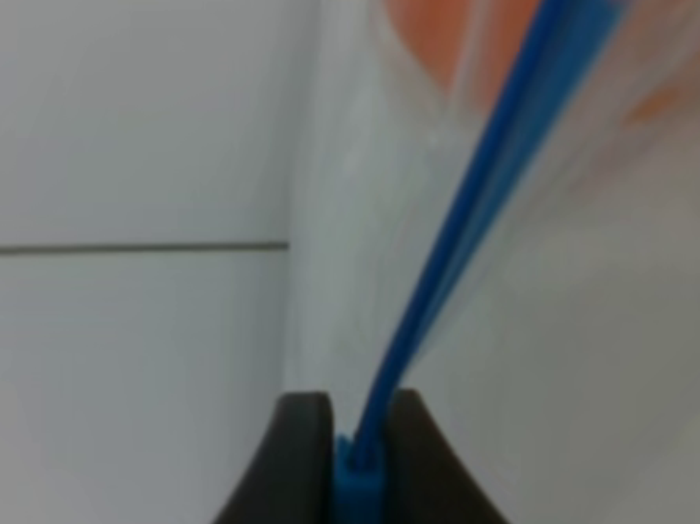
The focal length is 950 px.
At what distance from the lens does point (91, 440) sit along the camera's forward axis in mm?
343

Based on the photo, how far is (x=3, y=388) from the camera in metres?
0.332

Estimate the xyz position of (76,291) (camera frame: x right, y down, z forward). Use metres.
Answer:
(-0.098, 0.010, 0.341)

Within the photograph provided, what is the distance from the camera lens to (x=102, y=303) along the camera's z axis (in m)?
0.345

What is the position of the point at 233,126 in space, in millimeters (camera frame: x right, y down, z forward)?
(-45, -53, 366)

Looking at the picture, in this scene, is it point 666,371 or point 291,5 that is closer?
point 666,371

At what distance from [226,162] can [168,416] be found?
9.8 centimetres

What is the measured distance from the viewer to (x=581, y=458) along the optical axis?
25.0 cm

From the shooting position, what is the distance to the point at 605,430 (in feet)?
0.805

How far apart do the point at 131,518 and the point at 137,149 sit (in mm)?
135

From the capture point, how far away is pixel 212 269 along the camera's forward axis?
0.361m

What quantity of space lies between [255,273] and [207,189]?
0.037 m

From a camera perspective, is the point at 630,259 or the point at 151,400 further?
the point at 151,400

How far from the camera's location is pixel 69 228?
342mm

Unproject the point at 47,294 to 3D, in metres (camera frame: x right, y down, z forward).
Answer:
(-0.107, 0.011, 0.337)

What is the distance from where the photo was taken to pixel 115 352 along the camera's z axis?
0.346 metres

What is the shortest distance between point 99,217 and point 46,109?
0.043 meters

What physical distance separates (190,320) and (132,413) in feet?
0.129

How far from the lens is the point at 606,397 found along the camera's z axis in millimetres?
248

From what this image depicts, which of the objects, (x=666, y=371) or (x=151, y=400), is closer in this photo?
(x=666, y=371)

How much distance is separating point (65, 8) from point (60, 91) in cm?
3.2
